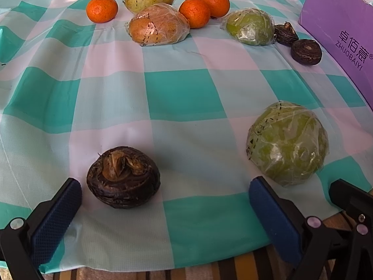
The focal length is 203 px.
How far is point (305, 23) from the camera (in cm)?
27.7
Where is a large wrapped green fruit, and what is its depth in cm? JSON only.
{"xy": [287, 147], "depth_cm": 10.4}
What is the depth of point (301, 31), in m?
0.275
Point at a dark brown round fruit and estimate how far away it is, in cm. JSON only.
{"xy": [123, 182], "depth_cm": 9.3}
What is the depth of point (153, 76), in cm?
16.8
